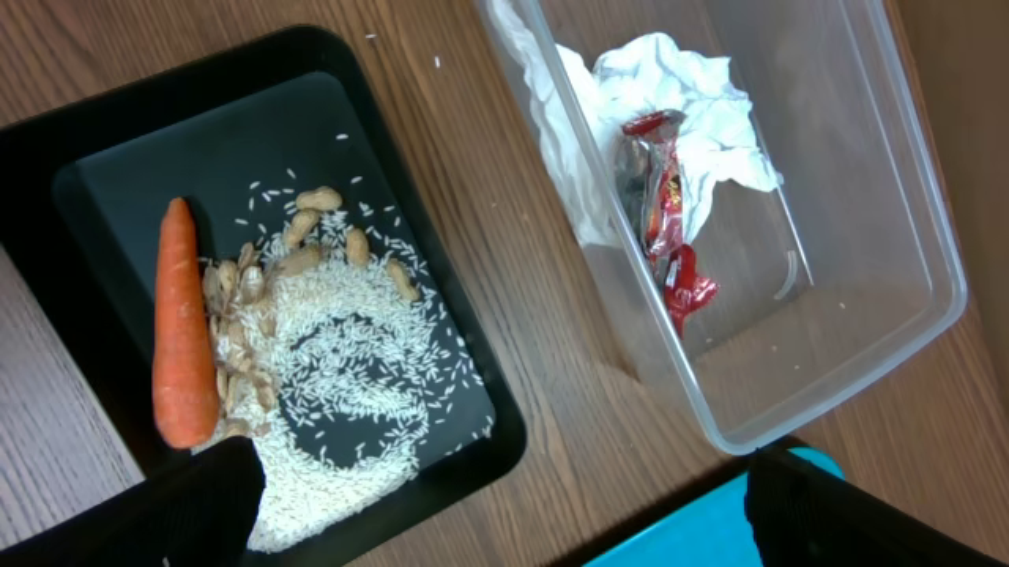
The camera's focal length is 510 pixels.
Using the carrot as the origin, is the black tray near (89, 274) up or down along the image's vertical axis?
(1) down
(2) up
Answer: (2) up
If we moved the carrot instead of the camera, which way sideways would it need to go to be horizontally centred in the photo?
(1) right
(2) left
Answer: (1) right
